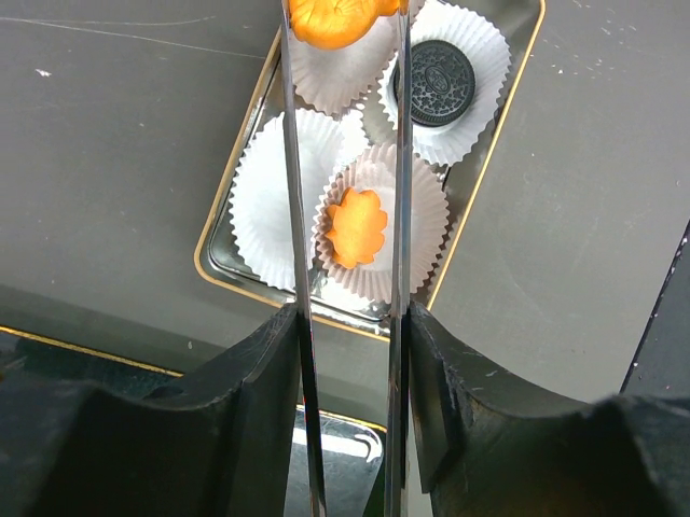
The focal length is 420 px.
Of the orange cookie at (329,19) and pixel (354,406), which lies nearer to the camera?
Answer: orange cookie at (329,19)
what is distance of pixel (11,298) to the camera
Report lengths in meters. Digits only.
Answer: 0.218
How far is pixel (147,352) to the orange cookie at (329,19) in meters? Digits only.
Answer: 0.193
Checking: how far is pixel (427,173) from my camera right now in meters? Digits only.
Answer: 0.224
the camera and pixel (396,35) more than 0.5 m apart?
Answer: nope
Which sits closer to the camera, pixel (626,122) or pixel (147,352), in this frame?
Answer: pixel (147,352)
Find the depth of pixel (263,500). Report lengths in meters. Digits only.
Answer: 0.089
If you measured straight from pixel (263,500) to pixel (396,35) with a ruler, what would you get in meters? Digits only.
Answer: 0.226
